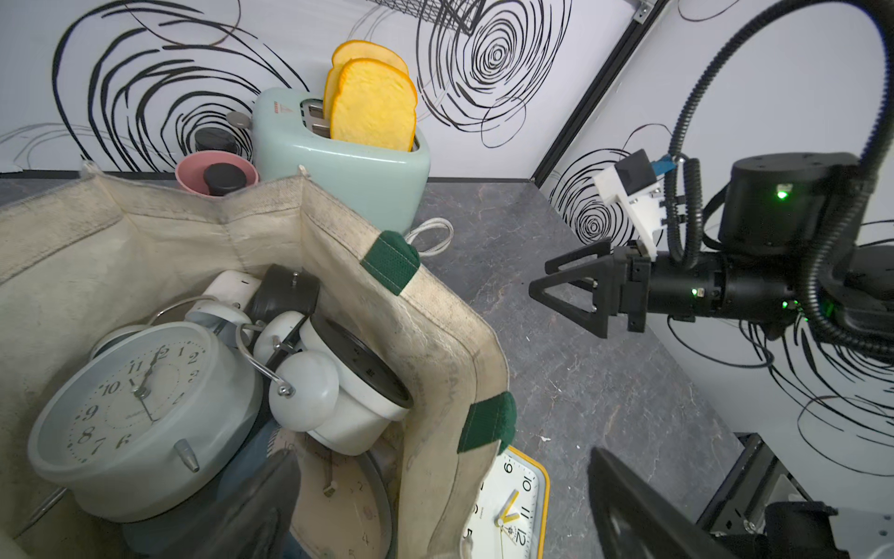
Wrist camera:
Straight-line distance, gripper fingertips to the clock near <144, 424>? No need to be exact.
217 mm

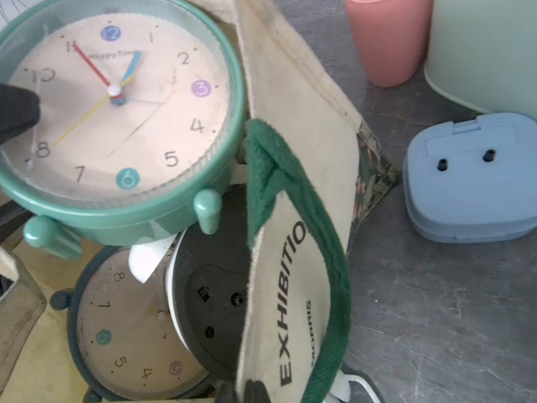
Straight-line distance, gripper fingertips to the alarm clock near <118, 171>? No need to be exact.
95 mm

